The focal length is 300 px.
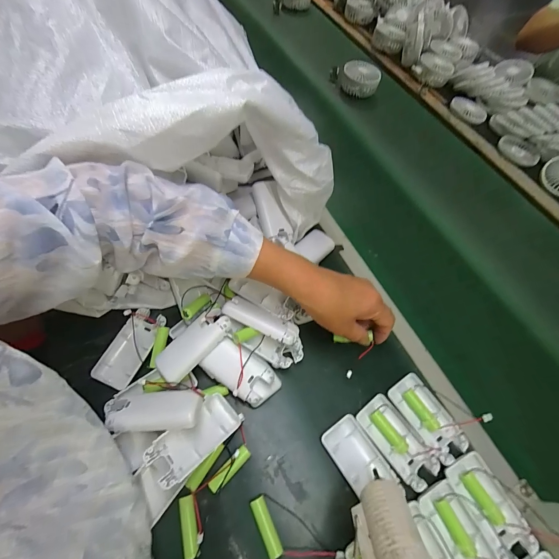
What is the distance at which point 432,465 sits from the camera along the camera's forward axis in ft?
1.075

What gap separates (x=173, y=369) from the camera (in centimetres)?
33.4

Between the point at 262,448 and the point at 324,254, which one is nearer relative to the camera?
the point at 262,448

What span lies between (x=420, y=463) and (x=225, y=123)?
0.413 metres

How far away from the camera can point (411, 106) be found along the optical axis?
63.1 centimetres

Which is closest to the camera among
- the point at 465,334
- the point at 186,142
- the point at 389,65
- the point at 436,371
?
the point at 186,142

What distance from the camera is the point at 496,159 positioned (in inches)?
25.17

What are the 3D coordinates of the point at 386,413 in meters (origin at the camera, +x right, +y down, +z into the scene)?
(0.127, 0.158, 0.355)

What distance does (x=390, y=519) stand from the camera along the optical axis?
0.791ft

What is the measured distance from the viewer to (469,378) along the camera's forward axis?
43.8 centimetres

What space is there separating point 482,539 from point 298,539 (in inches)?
7.26

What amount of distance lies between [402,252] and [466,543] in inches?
13.36

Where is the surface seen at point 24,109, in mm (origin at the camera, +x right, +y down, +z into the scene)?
(-240, -160, 283)

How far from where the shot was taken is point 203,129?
286 millimetres

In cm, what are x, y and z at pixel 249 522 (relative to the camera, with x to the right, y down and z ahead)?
(-3.0, 24.4, 30.1)

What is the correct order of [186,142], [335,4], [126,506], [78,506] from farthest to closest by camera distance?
[335,4], [186,142], [126,506], [78,506]

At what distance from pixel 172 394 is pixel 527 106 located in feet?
3.006

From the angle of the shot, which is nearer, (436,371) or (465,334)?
(436,371)

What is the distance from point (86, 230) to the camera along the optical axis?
23.3 centimetres

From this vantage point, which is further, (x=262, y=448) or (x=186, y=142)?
(x=262, y=448)

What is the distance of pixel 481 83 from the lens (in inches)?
28.31

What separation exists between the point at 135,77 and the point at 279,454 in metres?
0.447

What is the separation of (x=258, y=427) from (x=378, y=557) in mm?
162
